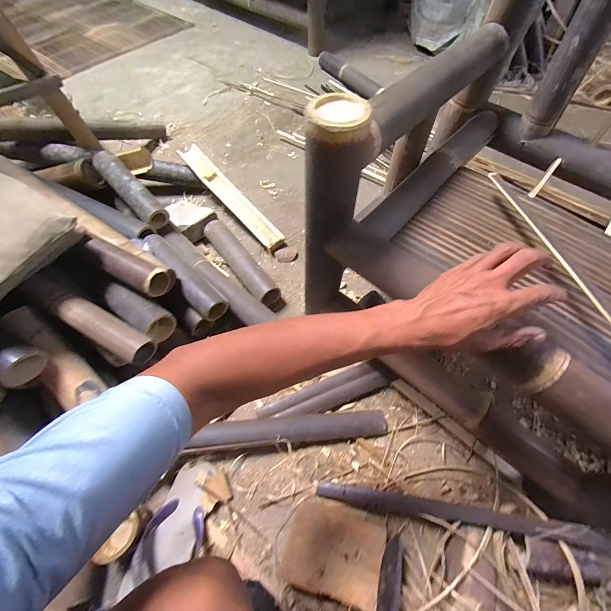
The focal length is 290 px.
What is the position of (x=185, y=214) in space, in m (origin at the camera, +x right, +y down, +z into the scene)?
(-0.339, -0.257, 0.821)

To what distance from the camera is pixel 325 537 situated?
0.494m

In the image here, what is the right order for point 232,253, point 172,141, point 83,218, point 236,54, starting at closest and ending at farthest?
point 83,218 < point 232,253 < point 172,141 < point 236,54

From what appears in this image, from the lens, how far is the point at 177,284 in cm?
66.5

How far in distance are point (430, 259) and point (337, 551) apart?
502 mm

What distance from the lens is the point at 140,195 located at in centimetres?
74.3

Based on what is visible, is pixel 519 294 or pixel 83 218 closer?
pixel 519 294

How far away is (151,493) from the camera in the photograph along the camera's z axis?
0.543 metres

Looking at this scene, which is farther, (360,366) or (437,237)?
(360,366)

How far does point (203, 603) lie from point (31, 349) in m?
0.498

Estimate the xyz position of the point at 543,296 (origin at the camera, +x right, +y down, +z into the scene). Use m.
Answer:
(0.238, -0.009, 0.290)

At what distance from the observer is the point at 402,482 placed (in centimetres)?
57.0

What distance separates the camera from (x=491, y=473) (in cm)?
57.1

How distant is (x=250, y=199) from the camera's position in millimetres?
941

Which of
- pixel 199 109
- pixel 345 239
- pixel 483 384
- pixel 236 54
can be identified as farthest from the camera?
pixel 236 54

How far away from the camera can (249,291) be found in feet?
2.391

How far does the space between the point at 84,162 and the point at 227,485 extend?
90.3 cm

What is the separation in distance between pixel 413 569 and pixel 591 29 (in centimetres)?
90.9

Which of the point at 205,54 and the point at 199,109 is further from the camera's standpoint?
the point at 205,54

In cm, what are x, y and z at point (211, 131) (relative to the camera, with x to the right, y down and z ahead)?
(-36.7, -67.9, 113.1)

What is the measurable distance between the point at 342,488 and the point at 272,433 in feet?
0.549

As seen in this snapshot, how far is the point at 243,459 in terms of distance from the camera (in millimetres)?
587

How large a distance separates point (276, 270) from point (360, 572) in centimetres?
66.0
